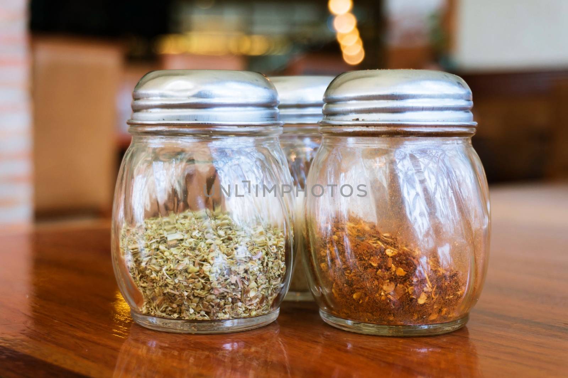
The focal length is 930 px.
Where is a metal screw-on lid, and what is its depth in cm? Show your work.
Location: (397, 99)
Edge pixels: (323, 98), (471, 99)
Size in the image = √((471 - 323)² + (99 - 98)²) = 148 px
Physical size ≈ 6.0 cm
Distance = focal length × physical size / size in the image = 930 × 6.0 / 148 = 37.7 cm
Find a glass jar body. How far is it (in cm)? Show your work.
Location: (202, 230)
Edge pixels: (200, 133), (206, 331)
Size in the image = √((206 - 200)² + (331 - 133)²) = 198 px
Physical size ≈ 8.3 cm
Distance = focal length × physical size / size in the image = 930 × 8.3 / 198 = 39.0 cm
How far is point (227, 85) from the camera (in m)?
0.377
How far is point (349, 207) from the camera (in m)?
0.385
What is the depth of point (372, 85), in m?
0.373
